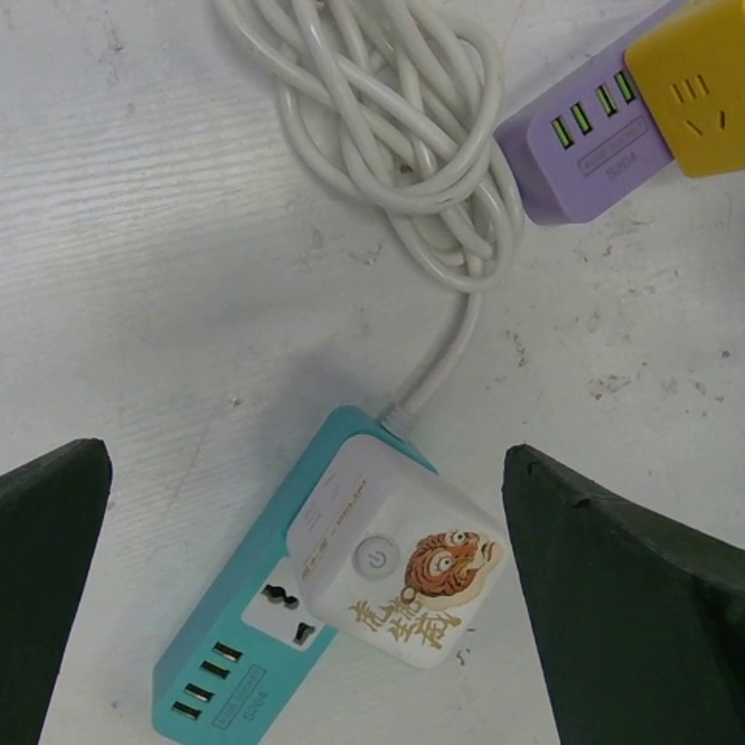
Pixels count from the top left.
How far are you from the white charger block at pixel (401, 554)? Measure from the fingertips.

8.3 centimeters

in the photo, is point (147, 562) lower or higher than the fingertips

lower

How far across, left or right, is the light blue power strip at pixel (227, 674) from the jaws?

3.7 centimeters left

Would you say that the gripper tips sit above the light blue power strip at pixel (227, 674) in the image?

yes

